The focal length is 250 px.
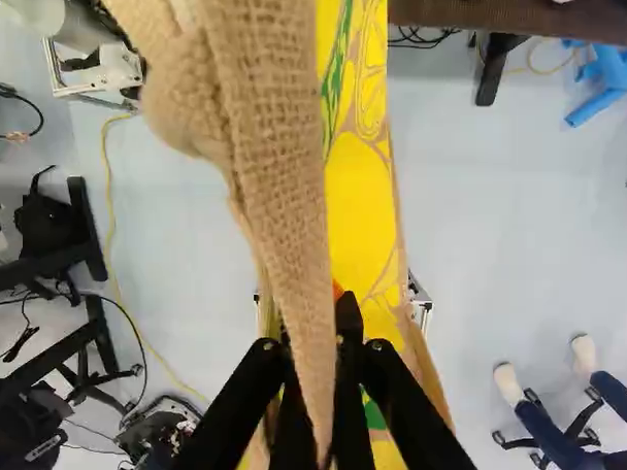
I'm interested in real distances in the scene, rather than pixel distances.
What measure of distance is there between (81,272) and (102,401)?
86.1 cm

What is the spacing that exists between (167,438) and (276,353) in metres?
2.050

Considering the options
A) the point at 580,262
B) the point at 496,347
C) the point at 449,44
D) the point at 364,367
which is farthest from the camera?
the point at 496,347

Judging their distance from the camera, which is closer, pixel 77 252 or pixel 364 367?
pixel 364 367

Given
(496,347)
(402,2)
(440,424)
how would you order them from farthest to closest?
(496,347) > (402,2) > (440,424)

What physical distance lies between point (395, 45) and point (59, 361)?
84.34 inches

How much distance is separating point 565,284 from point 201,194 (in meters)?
1.859

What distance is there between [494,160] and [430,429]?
129.4cm

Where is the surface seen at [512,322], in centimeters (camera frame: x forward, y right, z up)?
(124.9, 103.4, -45.5)

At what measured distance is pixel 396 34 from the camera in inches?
38.15

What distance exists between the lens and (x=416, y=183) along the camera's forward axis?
112.4 centimetres

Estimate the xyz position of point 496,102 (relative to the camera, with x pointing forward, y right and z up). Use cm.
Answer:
(100.6, 75.4, 54.8)

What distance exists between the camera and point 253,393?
0.105m

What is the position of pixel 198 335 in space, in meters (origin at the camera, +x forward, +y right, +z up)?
(1.446, -0.676, -0.588)

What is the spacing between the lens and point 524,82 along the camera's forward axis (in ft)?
3.203

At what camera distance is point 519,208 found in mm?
1107

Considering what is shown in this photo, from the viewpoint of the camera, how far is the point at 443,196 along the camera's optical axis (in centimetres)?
112.6

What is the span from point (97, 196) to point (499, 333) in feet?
7.295

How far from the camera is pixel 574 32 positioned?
439 mm

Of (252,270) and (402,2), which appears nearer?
(402,2)

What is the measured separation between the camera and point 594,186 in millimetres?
1049

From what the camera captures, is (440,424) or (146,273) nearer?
(440,424)

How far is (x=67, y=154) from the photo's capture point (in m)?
1.250
